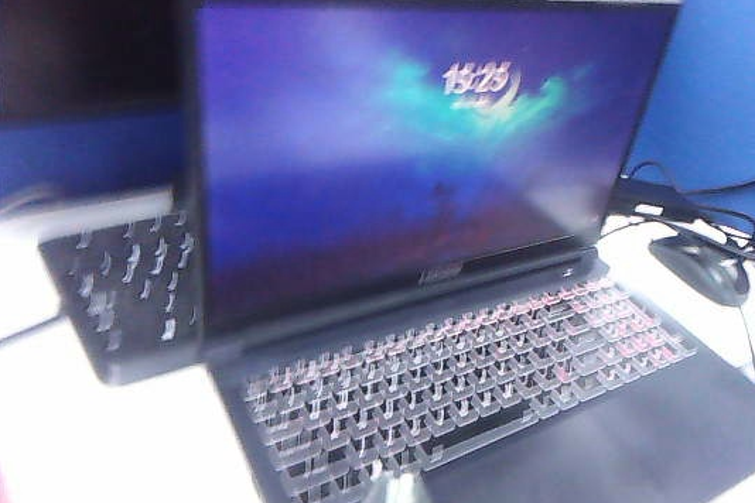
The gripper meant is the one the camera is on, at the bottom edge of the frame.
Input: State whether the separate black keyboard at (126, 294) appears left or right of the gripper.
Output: Hmm, left.
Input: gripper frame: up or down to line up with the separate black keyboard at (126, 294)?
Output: Shift down.
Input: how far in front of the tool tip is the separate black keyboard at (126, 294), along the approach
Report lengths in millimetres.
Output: Estimated 299 mm.
